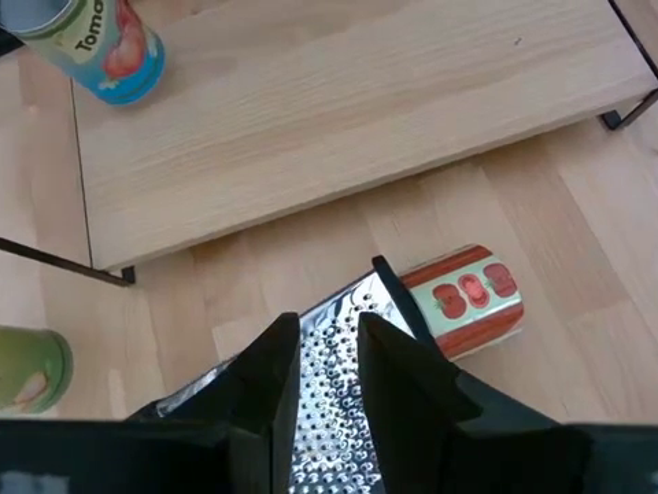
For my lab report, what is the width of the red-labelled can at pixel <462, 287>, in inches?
2 inches
